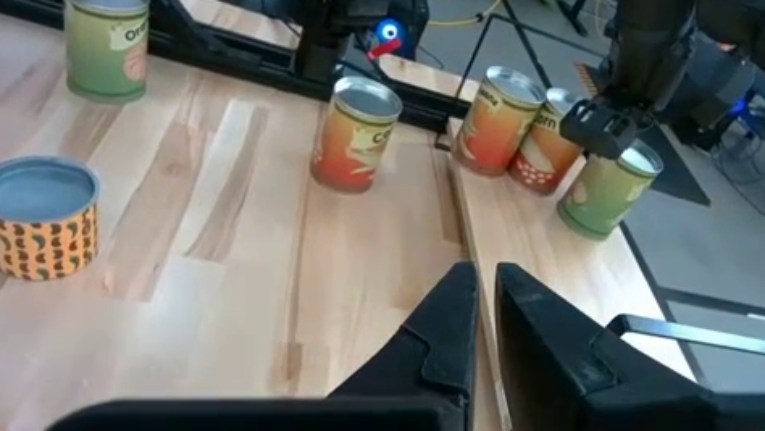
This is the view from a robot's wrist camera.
The breadth of the green can at x=609, y=183 is about 59 mm.
The maximum extent of the red-orange can at x=365, y=107 is roughly 112 mm.
The red-orange can at x=365, y=107 is approximately 62 mm in width.
The object referred to as the green can at x=609, y=183 is roughly 114 mm long.
